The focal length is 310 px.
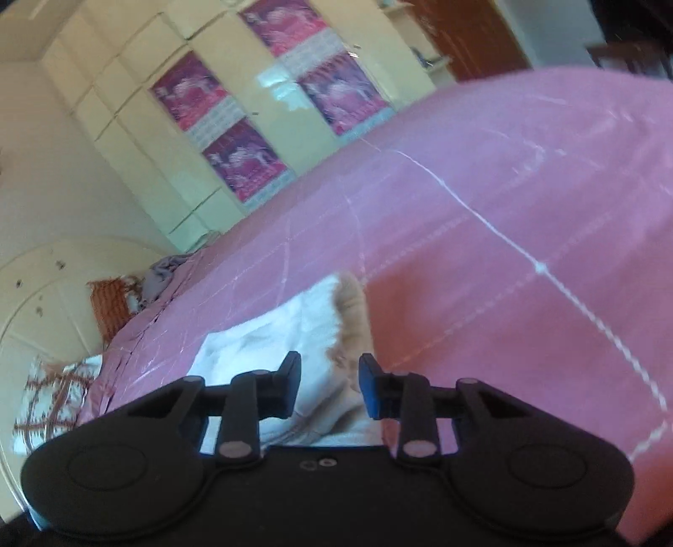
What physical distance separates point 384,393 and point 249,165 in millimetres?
2101

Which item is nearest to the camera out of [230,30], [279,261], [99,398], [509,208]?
[509,208]

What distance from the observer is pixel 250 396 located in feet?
0.267

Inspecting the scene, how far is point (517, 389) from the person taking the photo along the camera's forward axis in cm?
15.8

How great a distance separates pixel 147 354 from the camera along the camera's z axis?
78.4 cm

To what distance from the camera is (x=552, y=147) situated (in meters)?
0.316

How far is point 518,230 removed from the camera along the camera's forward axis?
0.843ft

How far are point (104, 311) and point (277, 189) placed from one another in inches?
52.79

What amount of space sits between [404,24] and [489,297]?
2584mm

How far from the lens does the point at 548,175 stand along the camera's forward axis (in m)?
0.283

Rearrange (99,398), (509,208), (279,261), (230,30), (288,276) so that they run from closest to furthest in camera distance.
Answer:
(509,208) < (288,276) < (279,261) < (99,398) < (230,30)

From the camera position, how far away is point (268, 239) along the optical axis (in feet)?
2.680

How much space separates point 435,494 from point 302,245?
0.583 metres

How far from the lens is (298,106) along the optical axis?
5.774 ft

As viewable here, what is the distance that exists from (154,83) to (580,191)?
234.1 cm

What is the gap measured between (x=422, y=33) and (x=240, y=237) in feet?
7.359

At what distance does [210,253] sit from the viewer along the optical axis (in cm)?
142.5

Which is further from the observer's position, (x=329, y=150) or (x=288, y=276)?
(x=329, y=150)

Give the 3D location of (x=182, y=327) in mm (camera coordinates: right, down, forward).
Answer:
(-388, 102, 752)

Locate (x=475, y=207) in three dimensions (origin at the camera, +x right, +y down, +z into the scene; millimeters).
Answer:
(168, -94, 334)

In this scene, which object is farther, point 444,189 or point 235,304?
point 235,304

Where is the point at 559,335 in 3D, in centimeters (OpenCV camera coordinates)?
(14.6, 3.0, 16.2)

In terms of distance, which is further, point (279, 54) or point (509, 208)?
point (279, 54)
